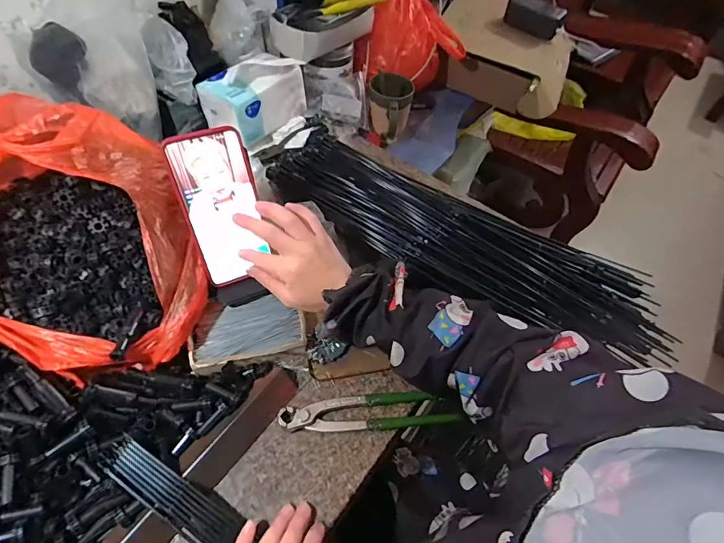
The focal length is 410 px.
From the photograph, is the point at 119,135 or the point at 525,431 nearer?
the point at 525,431

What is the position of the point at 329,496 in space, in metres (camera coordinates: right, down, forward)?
(-0.033, 0.227, 0.415)

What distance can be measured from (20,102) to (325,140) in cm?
34.5

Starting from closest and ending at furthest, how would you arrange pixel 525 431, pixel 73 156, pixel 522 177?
pixel 525 431
pixel 73 156
pixel 522 177

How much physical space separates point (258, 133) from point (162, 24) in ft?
0.627

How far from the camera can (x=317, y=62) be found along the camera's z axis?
0.715m

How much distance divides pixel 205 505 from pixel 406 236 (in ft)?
1.248

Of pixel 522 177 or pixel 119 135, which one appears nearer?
pixel 119 135

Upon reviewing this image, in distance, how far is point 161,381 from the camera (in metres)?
0.429

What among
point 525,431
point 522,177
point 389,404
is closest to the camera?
point 525,431

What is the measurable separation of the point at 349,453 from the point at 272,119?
51.0 cm

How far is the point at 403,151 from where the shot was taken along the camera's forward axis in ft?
2.713

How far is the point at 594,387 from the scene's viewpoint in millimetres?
287

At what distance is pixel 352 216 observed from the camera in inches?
22.79

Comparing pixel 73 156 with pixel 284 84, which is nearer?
pixel 73 156

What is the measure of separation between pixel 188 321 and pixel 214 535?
20.2cm

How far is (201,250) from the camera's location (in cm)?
44.8

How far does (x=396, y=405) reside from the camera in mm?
472

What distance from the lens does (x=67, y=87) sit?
500 millimetres

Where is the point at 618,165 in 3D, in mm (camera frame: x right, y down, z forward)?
(1021, -422, 1643)

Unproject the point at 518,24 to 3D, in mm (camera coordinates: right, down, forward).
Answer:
(382, -602, 1004)

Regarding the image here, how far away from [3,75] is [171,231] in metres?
0.364

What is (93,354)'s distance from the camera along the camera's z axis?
39.4 centimetres
